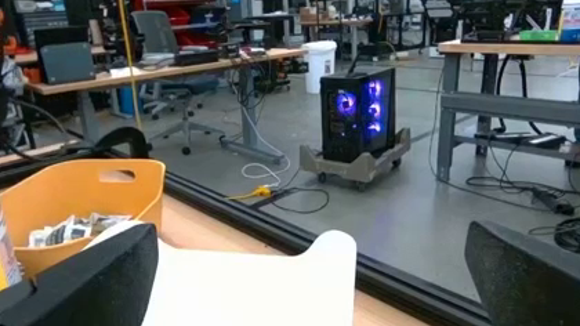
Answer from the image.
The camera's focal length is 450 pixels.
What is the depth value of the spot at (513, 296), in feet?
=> 0.3 ft
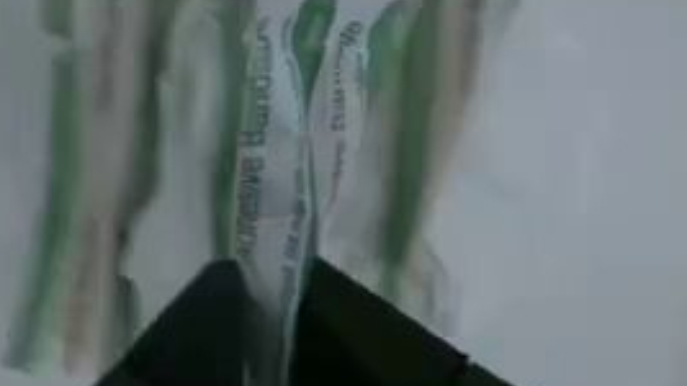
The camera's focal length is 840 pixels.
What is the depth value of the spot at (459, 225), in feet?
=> 0.5 ft
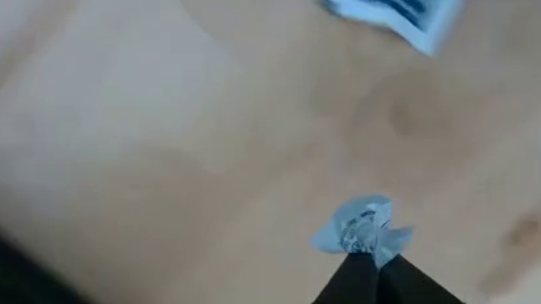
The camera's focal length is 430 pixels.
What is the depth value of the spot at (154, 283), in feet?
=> 0.6 ft
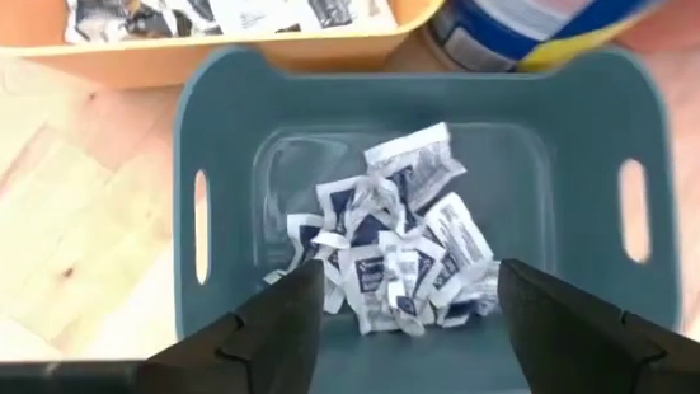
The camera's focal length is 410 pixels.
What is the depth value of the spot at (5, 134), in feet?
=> 0.7 ft
